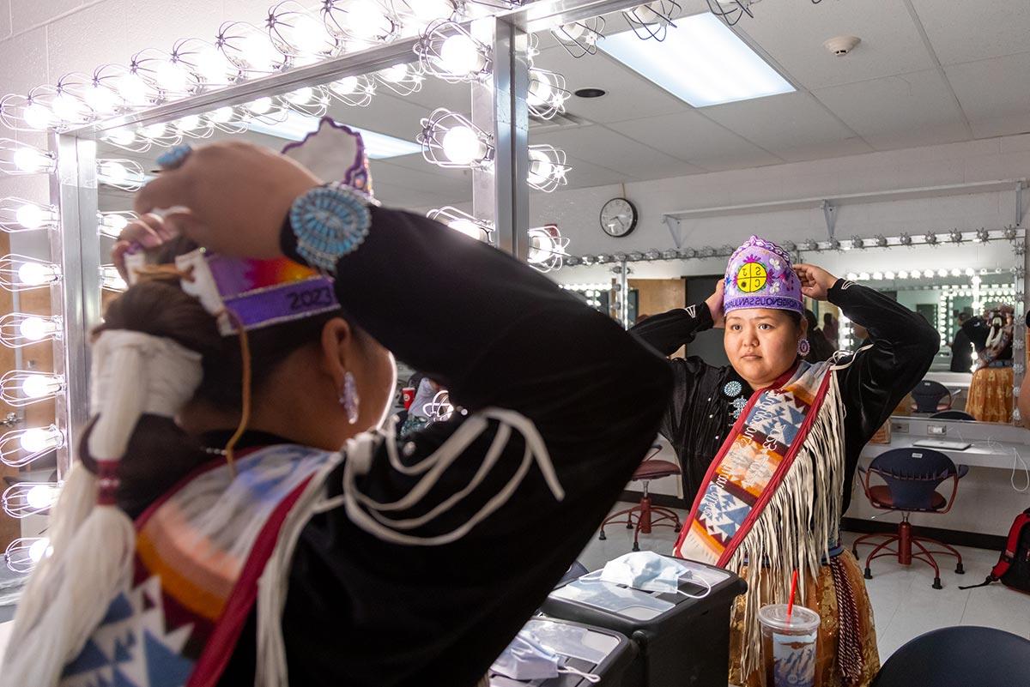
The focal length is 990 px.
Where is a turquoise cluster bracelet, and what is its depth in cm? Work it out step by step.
Location: (330, 223)
Opposite edges: (304, 258), (355, 190)
Apparent size = sqrt((355 - 304)**2 + (258 - 190)**2) = 85 px
Real size ~ 7.0 cm
Distance from the camera = focal length * real size / apparent size = 990 * 7.0 / 85 = 81.5 cm
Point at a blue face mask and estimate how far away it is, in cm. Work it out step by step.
Location: (648, 573)
Opposite edges: (604, 566), (710, 585)
Apparent size = sqrt((710 - 604)**2 + (585 - 566)**2) = 108 px
Real size ~ 14.4 cm
Distance from the camera = focal length * real size / apparent size = 990 * 14.4 / 108 = 132.0 cm
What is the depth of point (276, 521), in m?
0.815
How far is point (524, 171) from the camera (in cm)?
156.9
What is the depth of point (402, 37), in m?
1.654
